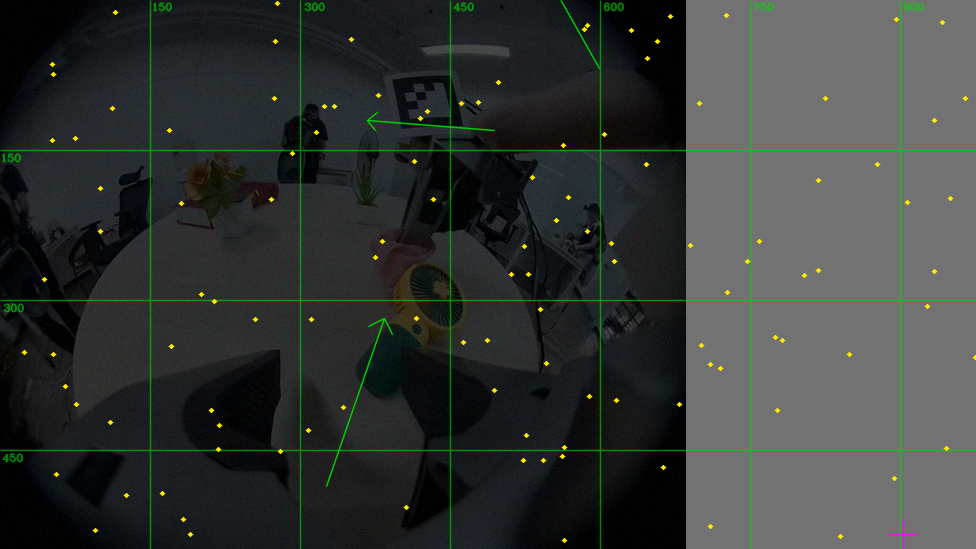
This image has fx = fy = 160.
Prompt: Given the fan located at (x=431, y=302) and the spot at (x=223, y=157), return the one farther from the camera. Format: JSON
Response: {"estimate": "spot at (x=223, y=157)"}

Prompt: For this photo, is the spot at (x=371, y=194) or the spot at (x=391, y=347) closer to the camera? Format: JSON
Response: {"estimate": "spot at (x=391, y=347)"}

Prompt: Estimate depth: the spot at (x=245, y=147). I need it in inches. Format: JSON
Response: {"estimate_in": 70}

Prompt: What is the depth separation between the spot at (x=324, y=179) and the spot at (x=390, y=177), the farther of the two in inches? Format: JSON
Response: {"estimate_in": 40}

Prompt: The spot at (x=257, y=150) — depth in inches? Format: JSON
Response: {"estimate_in": 75}

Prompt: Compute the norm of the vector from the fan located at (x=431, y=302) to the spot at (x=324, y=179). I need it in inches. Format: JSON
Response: {"estimate_in": 119}

